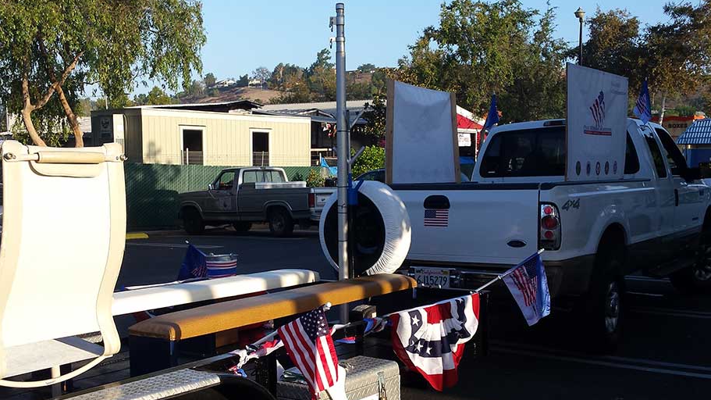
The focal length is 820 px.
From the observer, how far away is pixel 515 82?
3866 centimetres

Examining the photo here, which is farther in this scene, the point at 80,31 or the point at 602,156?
the point at 80,31

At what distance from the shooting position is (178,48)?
23.8 metres

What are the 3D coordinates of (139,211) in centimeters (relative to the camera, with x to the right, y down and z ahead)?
(-660, 35, 2522)

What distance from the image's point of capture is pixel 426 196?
748cm

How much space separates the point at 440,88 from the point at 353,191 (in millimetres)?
28771

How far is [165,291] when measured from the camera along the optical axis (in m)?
4.99

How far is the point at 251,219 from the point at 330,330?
17.1 metres

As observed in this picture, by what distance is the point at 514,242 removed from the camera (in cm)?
694

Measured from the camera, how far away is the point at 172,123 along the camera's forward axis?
30.3 m

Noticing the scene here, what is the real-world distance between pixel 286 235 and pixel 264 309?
16380 mm

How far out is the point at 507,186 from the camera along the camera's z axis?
699 cm

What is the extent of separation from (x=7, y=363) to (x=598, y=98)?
6369mm

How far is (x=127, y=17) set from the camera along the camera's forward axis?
22.1m

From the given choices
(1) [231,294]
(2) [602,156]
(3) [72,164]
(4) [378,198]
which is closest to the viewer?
(3) [72,164]

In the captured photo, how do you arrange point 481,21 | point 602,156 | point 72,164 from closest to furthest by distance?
1. point 72,164
2. point 602,156
3. point 481,21

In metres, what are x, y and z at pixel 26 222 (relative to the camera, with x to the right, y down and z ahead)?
(-1.25, 0.08, 3.13)

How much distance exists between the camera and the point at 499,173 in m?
9.33

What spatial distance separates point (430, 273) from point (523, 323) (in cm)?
207

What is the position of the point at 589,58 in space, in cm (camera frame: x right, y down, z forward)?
(1178, -712, 4136)

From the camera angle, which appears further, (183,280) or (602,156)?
(602,156)

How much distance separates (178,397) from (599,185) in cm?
516

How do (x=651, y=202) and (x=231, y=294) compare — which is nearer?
(x=231, y=294)
